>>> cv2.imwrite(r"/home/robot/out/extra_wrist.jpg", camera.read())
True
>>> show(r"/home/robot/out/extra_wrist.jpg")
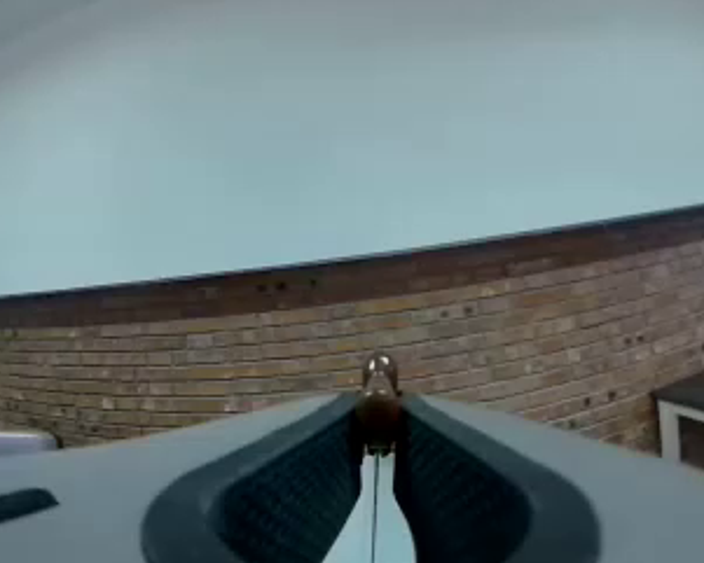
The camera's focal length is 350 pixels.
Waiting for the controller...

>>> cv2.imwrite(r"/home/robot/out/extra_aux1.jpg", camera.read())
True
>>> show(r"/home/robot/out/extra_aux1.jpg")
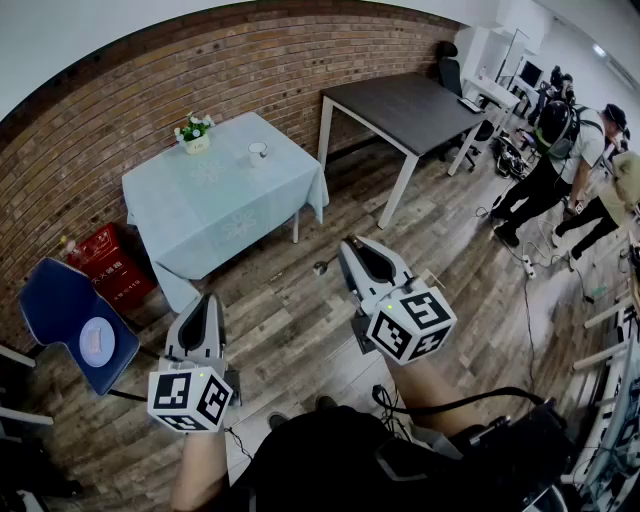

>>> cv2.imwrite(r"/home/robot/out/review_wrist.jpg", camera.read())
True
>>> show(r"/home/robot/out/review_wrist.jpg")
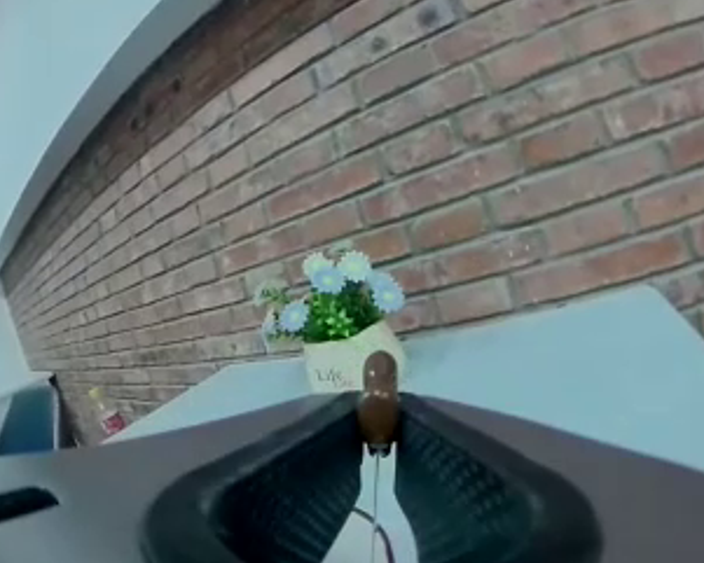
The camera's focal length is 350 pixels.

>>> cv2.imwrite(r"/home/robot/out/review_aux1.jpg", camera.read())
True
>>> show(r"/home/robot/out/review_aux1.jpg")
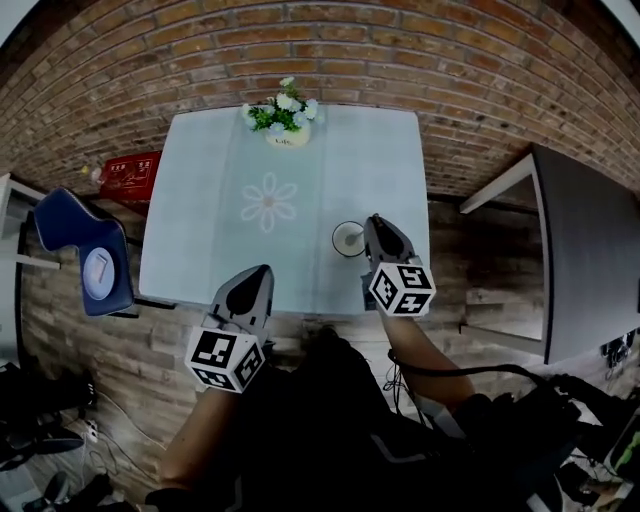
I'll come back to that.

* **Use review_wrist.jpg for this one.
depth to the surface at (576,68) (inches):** 13
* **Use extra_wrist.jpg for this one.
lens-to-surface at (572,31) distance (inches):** 43
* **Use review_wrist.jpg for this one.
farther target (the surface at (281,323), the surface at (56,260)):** surface at (56,260)
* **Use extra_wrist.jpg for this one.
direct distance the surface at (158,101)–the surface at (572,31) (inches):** 71
